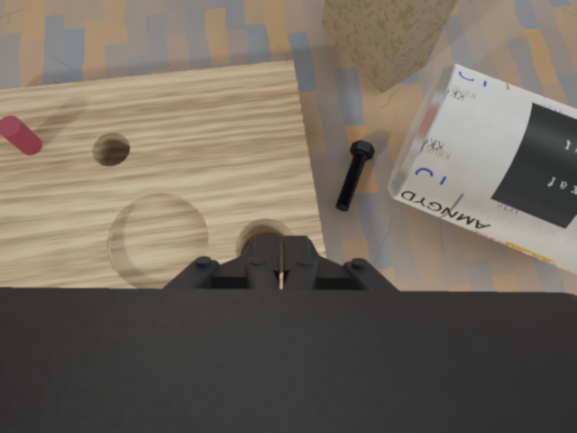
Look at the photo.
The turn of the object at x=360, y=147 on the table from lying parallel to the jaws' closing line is 70 degrees.
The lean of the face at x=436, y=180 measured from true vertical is 30 degrees.
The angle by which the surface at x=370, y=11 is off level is 90 degrees.
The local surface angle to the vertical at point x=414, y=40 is 0 degrees.
